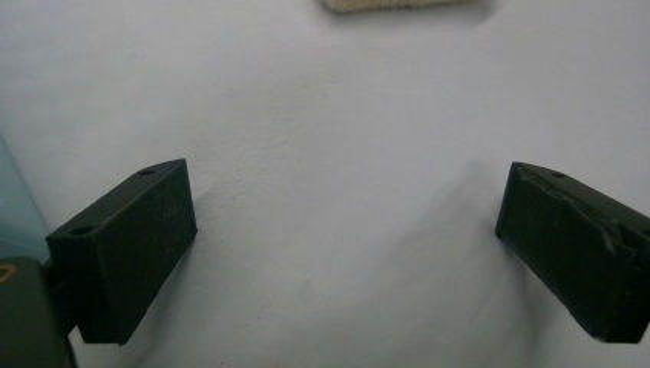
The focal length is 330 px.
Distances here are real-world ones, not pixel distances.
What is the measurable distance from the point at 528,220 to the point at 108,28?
0.521 feet

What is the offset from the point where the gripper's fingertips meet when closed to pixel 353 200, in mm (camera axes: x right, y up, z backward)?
(-1, -3, 9)

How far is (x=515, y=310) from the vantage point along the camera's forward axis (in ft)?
0.297

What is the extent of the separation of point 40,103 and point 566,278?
0.162 m

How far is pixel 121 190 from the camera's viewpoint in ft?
0.234

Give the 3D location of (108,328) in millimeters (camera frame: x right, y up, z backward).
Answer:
(-41, -27, -62)

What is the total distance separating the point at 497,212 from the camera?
10.3 cm

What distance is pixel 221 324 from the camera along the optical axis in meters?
0.087

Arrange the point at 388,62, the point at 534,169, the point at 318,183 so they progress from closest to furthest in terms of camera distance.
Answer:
the point at 534,169
the point at 318,183
the point at 388,62

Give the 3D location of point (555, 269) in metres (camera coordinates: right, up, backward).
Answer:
(0.049, -0.018, -0.070)

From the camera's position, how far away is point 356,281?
93 millimetres

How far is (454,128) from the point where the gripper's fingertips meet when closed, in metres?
0.041

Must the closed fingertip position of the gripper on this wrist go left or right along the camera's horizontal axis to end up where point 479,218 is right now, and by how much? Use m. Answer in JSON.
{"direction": "right", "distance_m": 0.037}

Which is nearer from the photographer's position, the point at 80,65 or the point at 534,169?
the point at 534,169

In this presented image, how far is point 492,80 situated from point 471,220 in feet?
0.192

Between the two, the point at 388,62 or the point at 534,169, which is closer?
the point at 534,169

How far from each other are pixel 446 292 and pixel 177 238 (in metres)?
0.073

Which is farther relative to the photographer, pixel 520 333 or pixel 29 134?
pixel 29 134

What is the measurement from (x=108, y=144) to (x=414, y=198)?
0.331 ft

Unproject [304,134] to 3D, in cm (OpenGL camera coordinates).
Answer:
(-0.7, 1.7, -11.2)

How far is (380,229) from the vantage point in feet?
0.326

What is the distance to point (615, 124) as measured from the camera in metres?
0.118

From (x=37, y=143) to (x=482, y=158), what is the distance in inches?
5.77

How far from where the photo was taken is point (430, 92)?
0.399ft

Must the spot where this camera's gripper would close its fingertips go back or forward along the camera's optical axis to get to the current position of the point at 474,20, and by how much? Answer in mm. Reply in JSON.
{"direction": "forward", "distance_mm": 27}

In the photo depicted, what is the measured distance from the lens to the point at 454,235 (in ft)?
0.325

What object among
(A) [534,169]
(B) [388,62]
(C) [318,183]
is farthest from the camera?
(B) [388,62]
